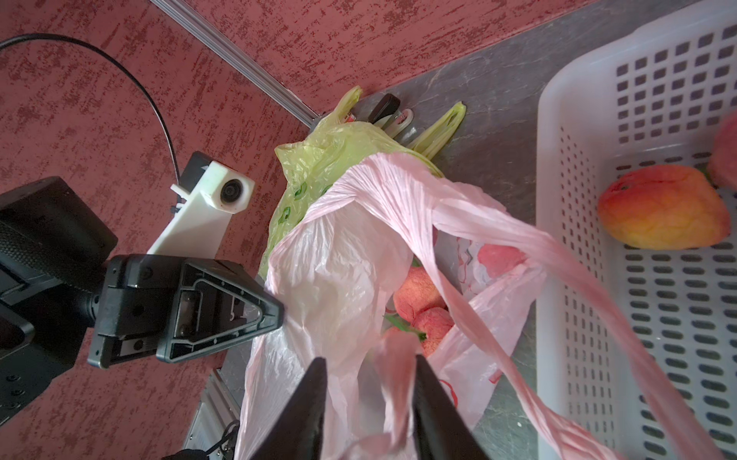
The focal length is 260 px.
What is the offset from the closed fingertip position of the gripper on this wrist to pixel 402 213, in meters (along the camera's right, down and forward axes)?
(0.020, -0.057, 0.046)

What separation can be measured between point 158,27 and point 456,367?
813 mm

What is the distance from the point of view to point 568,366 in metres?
0.169

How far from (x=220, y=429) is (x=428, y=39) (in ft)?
2.809

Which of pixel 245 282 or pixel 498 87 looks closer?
pixel 245 282

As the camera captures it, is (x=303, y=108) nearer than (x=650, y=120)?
No

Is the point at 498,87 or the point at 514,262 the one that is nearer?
the point at 514,262

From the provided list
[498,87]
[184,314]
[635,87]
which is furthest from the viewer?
[498,87]

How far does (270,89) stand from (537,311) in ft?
2.585

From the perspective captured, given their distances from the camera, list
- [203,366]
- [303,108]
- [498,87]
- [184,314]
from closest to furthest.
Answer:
[184,314], [498,87], [203,366], [303,108]

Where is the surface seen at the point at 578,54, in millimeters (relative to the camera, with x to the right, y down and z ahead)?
(272, -202, 326)

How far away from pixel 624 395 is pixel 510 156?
0.820 feet

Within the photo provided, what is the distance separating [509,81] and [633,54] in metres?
0.195

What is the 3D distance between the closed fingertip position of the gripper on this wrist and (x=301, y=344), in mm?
94

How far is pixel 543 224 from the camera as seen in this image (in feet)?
0.632

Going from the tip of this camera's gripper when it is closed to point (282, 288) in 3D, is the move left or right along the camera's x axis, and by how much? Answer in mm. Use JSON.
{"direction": "left", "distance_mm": 56}

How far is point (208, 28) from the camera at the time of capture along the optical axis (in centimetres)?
60.9

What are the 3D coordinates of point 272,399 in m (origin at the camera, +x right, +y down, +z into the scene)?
(-0.059, 0.104, 0.166)

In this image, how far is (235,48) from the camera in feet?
2.136

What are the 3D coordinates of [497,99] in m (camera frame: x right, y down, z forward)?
(0.198, -0.173, 0.382)

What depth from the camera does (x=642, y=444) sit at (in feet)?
0.633

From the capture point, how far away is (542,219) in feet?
0.637

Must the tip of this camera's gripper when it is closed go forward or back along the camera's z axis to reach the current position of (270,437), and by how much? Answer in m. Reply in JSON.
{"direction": "back", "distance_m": 0.034}

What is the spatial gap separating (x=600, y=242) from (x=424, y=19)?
42.0cm

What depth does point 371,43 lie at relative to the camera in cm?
52.3

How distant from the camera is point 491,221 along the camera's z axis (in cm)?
12.8

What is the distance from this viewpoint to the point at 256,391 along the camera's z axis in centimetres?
16.4
